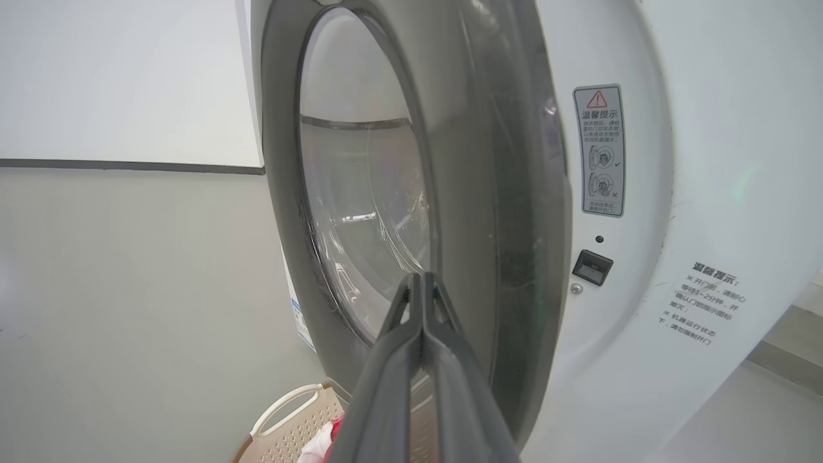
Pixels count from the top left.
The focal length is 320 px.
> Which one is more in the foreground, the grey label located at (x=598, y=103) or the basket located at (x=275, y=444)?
grey label
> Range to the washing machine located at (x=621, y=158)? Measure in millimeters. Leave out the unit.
191
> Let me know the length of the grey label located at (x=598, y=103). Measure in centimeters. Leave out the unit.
8.1
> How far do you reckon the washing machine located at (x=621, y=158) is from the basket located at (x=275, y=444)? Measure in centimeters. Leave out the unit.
53.3
